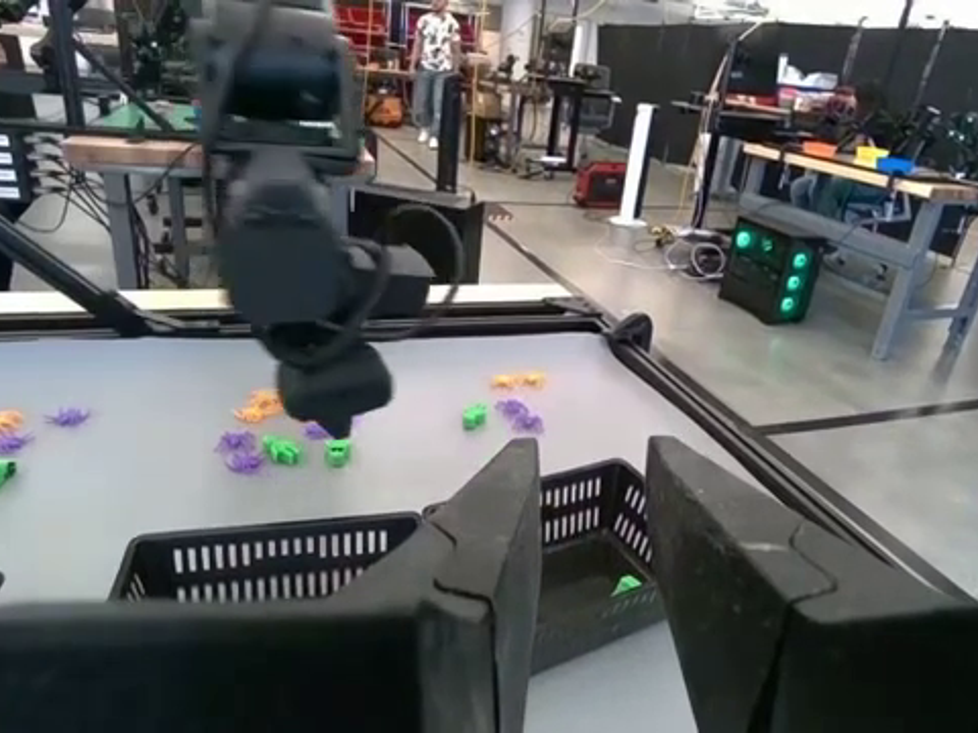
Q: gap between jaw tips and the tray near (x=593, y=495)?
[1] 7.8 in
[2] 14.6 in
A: 2
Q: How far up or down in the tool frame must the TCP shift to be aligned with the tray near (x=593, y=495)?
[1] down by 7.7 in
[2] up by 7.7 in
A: 1
